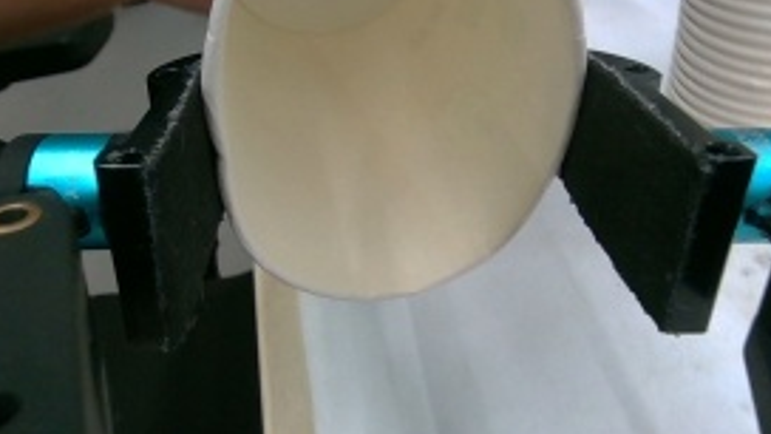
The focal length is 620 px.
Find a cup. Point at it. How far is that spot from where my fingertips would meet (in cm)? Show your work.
Where the fingertips would meet: at (396, 165), depth ≈ 11.2 cm
Cup: at (395, 52), depth ≈ 15.7 cm
Ahead = object depth − fingertip depth = 15.7 − 11.2 = 4.5 cm
Right of the fingertips ≈ 0.3 cm
Down from the fingertips ≈ -2.6 cm
Straight-line distance = √(ahead² + right² + down²) = √(4.5² + 0.3² + (-2.6)²) = 5.2 cm
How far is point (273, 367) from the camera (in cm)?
20.8
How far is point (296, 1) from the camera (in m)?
0.154
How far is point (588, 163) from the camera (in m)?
0.102
